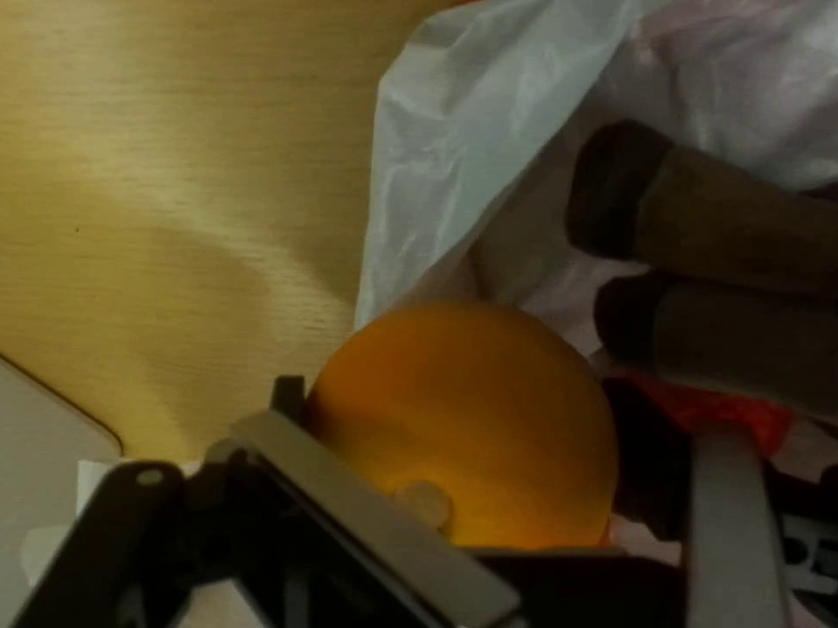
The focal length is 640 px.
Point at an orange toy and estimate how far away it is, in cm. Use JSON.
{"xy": [457, 402], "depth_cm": 12.7}
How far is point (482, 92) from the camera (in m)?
0.163
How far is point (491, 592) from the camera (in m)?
0.074
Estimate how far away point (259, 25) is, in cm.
20.1
